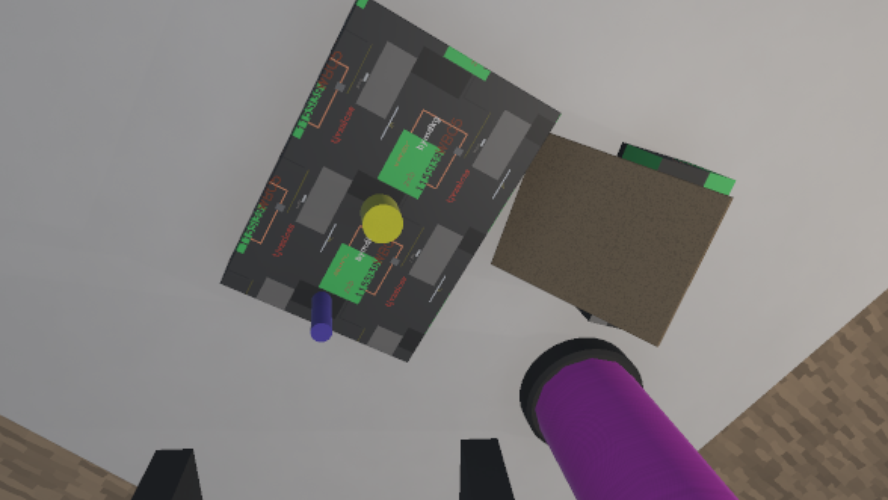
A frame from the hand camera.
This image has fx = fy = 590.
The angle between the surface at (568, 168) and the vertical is 47 degrees.
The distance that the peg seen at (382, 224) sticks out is 0.9 in.
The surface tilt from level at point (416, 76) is 0 degrees.
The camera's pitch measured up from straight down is 24 degrees.
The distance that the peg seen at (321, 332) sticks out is 1.6 in.
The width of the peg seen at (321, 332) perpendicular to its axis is 0.5 in.
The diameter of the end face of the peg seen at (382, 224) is 0.9 in.
